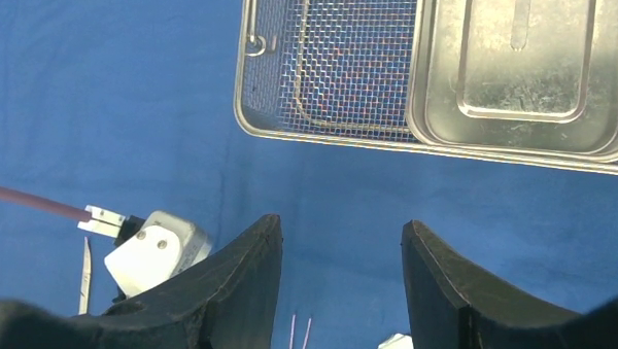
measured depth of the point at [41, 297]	0.536 meters
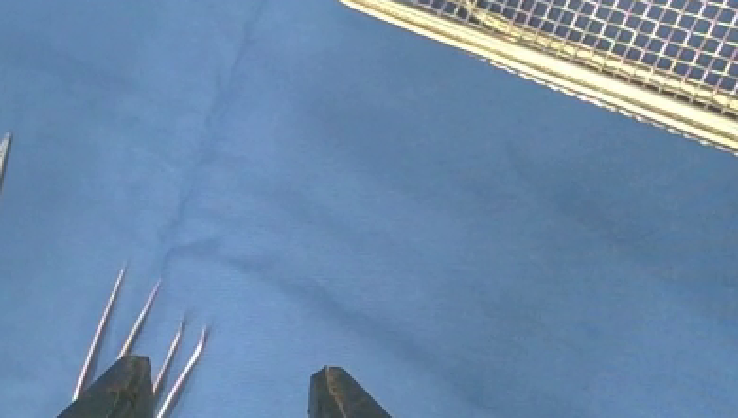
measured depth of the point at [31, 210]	0.371 meters
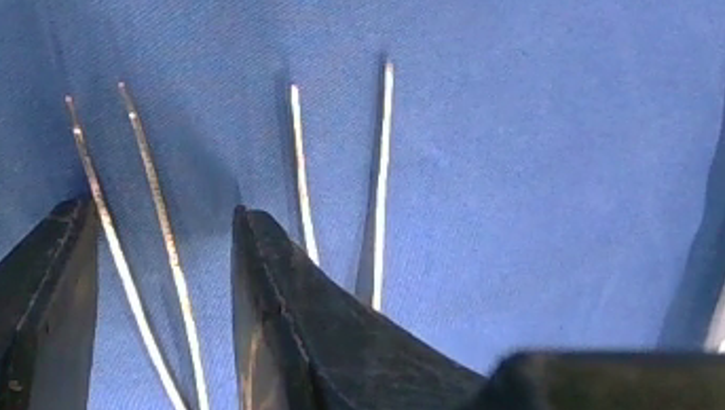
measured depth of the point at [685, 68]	0.170 meters
